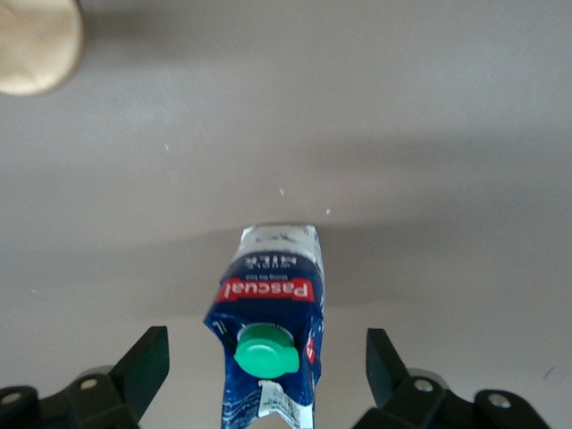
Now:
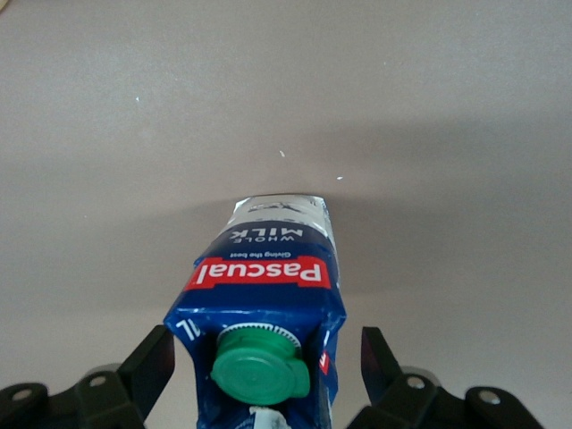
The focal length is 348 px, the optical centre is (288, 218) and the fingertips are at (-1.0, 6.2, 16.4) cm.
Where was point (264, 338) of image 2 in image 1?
[269, 333]
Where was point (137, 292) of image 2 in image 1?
[159, 301]
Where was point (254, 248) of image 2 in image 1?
[262, 272]
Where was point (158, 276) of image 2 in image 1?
[177, 289]
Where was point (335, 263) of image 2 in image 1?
[320, 282]
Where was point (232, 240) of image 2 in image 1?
[247, 266]
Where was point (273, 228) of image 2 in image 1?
[274, 256]
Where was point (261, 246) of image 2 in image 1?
[267, 271]
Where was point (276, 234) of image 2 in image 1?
[277, 262]
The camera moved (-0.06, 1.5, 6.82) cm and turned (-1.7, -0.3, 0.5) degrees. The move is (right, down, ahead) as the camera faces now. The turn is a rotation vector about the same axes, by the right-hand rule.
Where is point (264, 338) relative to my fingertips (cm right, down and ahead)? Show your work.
Same point in image 1: (269, 333)
Lens distortion: small
Corrected for the turn = (269, 333) rotated by (1.7, 0.3, -0.5) degrees = (272, 322)
Parallax in y = 322 − 338 = -16 px
Pixels from centre = 322 − 218 = 104 px
Depth = (focal length × move down − pixels from centre × move ahead) / parallax = (348 × 1.5 − 104 × 6.82) / (-16) = (522 − 709.28) / (-16) = -187.28 / (-16) = 11.7 cm
Right of the camera = (x − centre x) × depth / focal length = (264 − 288) × 11.7 / 348 = -0.8 cm
Down from the camera = (y − centre y) × depth / focal length = (338 − 218) × 11.7 / 348 = 4.0 cm
Offset = (right, down, depth) − fingertips = (-0.8, 4.0, 11.7) − (-1.0, 6.2, 16.4) = (0.2, -2.2, -4.7) cm
Between the fingers? no
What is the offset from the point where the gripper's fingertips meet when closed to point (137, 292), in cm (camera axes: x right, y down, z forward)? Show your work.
Same point in image 1: (159, 301)
Lens distortion: small
Corrected for the turn = (159, 301) rotated by (1.7, 0.3, -0.5) degrees = (163, 291)
Parallax in x = 163 − 137 = 26 px
Pixels from centre = 163 − 288 = -125 px
Depth = (focal length × move right − pixels from centre × move ahead) / parallax = (348 × (-0.06) − (-125) × 6.82) / 26 = (-20.88 − (-852.5)) / 26 = 831.62 / 26 = 32.0 cm
Right of the camera ≈ -14.1 cm
Down from the camera ≈ 6.9 cm
Offset = (right, down, depth) − fingertips = (-14.1, 6.9, 32.0) − (-1.0, 6.2, 16.4) = (-13.1, 0.7, 15.6) cm
Between the fingers? no
